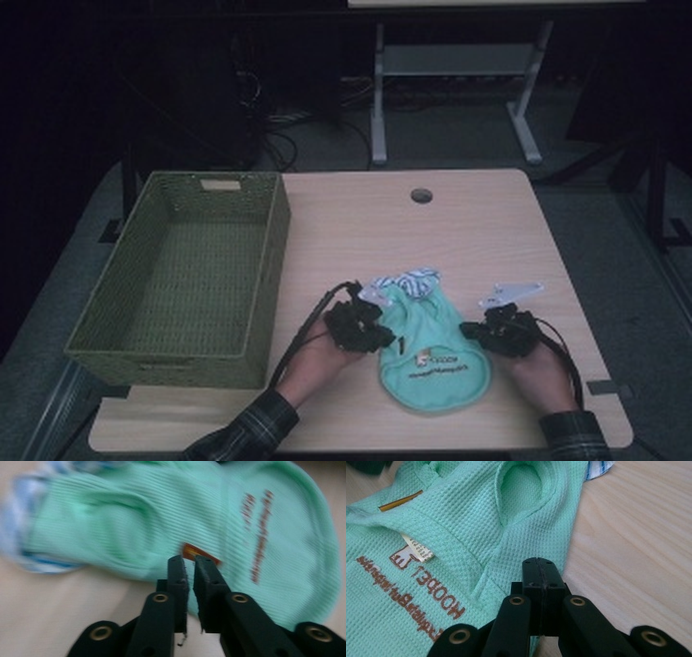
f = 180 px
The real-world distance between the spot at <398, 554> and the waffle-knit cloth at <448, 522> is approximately 57 mm.
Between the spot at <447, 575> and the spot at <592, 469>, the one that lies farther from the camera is the spot at <592, 469>.
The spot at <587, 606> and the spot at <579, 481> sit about 118 mm from each other.
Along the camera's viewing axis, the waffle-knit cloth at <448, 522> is 100 mm out.
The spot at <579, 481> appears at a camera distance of 147 mm.
